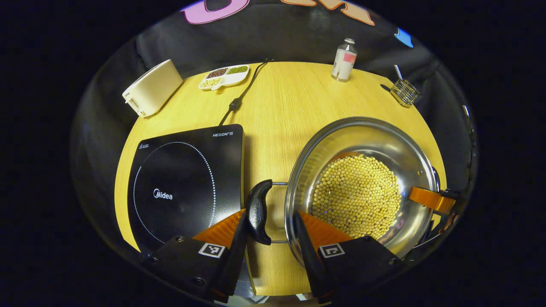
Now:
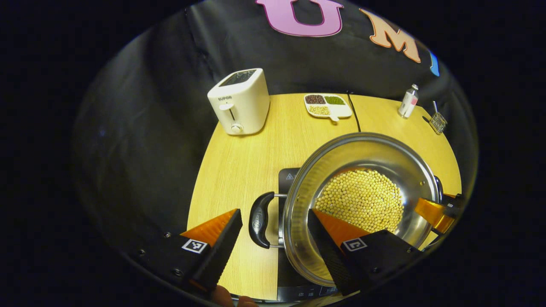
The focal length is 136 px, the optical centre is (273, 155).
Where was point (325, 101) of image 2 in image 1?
[225, 73]
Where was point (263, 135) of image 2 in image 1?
[160, 114]
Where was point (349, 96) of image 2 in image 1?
[266, 63]
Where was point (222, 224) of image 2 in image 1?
on the gripper
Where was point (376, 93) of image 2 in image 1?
[306, 56]
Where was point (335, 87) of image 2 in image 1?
[246, 56]
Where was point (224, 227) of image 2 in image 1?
on the gripper
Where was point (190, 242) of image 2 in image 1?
on the gripper
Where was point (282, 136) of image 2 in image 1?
[169, 113]
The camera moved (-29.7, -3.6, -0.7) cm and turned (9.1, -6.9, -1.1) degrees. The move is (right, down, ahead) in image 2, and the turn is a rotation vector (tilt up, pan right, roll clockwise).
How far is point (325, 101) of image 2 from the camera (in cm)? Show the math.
In image 1: (225, 73)
Lens distortion: too large to triangulate
Depth by eye ≈ 43.3 cm
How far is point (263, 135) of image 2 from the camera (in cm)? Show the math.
In image 1: (160, 114)
Lens distortion: too large to triangulate
Depth by eye ≈ 38.3 cm
